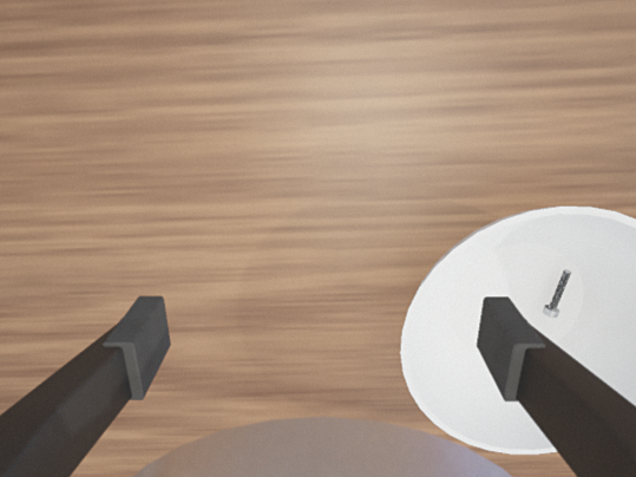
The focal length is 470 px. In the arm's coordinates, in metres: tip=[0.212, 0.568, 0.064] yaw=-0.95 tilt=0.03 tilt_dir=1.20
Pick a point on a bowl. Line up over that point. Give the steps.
Bowl: at (597, 320)
Where the gripper would land: (325, 240)
Offset right in the image ≈ 0.140 m
Offset up in the image ≈ -0.040 m
Image right, in the arm's axes = (cos(yaw), sin(yaw)) = (cos(-0.95), sin(-0.95)) = (0.582, -0.813)
Image up, in the arm's axes = (-sin(yaw), cos(yaw)) = (0.813, 0.582)
Move = offset right × image right + offset up × image up = 0.140 × (0.582, -0.813) + (-0.040) × (0.813, 0.582) = (0.049, -0.137) m
Goal = tip + move = (0.212, 0.568) + (0.049, -0.137) = (0.261, 0.431) m
Distance to move = √(0.049² + (-0.137)²) = 0.145 m
Lined up already (within 0.02 m)? 0.145 ≥ 0.02, so no
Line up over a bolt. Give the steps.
Bolt: at (557, 295)
Where the gripper would land: (325, 240)
Offset right in the image ≈ 0.117 m
Offset up in the image ≈ -0.026 m
Image right, in the arm's axes = (cos(yaw), sin(yaw)) = (cos(-0.95), sin(-0.95)) = (0.582, -0.813)
Image up, in the arm's axes = (-sin(yaw), cos(yaw)) = (0.813, 0.582)
Move = offset right × image right + offset up × image up = 0.117 × (0.582, -0.813) + (-0.026) × (0.813, 0.582) = (0.047, -0.110) m
Goal = tip + move = (0.212, 0.568) + (0.047, -0.110) = (0.259, 0.458) m
Distance to move = √(0.047² + (-0.110)²) = 0.120 m
Lined up already (within 0.02 m)? 0.120 ≥ 0.02, so no
